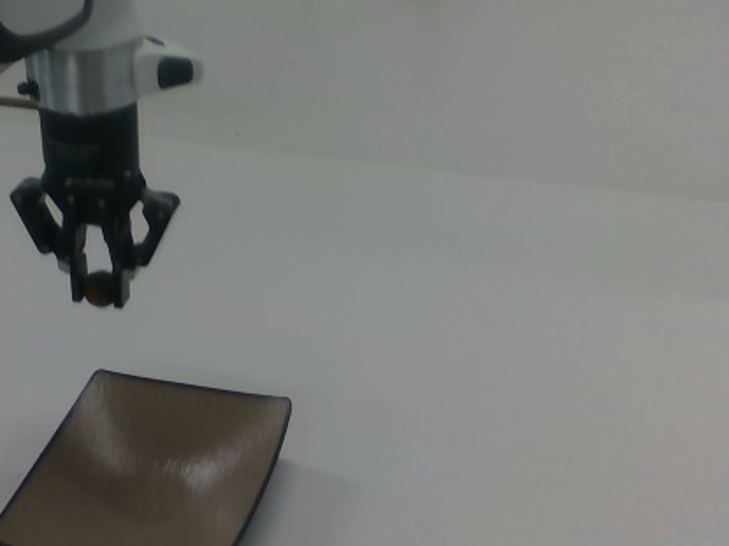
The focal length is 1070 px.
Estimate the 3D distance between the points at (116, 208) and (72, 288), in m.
0.090
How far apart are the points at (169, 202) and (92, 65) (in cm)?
13.2
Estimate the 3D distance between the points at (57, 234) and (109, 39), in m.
0.195
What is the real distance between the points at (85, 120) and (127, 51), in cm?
6.1
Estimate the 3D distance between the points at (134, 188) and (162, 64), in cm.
9.9
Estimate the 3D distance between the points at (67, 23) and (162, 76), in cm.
11.0
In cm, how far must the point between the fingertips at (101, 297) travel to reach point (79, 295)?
1.8
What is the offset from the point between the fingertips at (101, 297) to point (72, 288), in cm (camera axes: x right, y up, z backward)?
-2.2, 0.8, 1.0
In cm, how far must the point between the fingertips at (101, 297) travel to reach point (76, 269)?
3.6
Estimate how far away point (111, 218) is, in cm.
82.7
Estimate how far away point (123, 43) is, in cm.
75.7
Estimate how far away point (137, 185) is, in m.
0.820
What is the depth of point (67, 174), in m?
0.797
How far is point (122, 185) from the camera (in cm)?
81.9
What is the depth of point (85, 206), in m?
0.835
